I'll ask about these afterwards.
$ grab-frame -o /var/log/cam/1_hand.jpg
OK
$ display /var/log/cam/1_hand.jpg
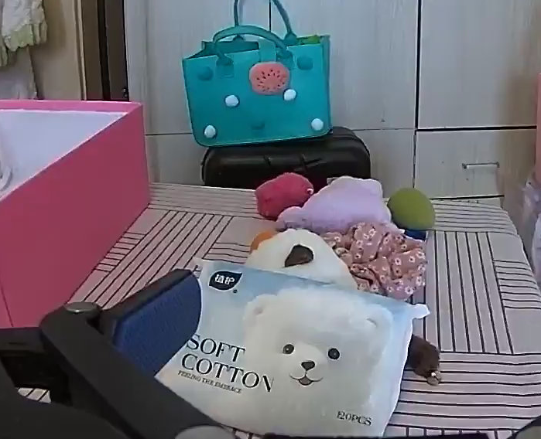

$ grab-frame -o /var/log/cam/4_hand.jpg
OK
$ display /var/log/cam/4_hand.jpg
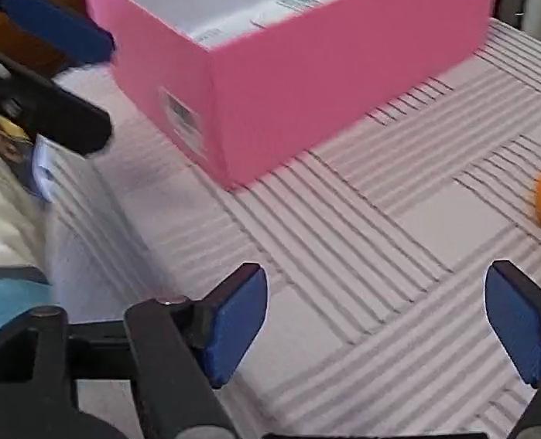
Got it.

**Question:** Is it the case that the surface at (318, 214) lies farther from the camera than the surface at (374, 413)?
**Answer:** yes

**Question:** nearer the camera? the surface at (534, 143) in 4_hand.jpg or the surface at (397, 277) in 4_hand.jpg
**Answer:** the surface at (397, 277) in 4_hand.jpg

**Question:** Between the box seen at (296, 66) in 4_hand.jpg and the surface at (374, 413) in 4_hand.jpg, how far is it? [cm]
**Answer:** about 20.6 cm

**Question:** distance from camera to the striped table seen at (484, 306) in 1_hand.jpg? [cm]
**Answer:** about 41.6 cm

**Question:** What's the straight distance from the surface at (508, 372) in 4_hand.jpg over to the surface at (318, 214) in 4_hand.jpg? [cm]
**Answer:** about 15.2 cm

